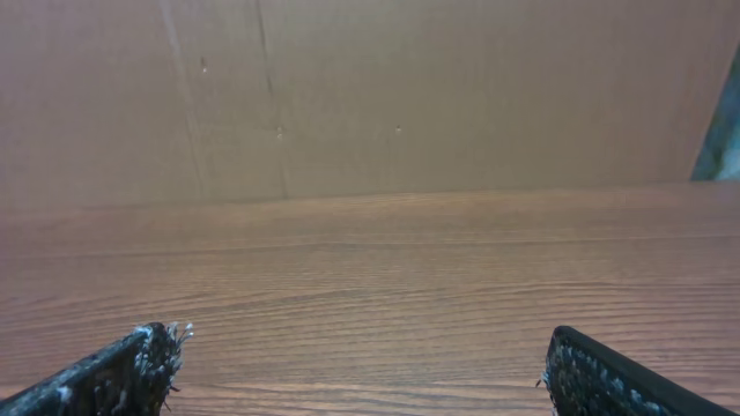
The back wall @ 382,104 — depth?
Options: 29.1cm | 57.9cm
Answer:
57.9cm
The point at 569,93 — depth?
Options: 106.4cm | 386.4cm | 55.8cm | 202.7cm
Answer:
55.8cm
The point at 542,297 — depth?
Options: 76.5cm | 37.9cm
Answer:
37.9cm
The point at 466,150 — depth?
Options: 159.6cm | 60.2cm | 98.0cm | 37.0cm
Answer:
60.2cm
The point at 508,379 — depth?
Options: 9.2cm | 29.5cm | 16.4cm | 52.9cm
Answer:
29.5cm
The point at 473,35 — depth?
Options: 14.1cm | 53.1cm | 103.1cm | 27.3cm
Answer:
53.1cm
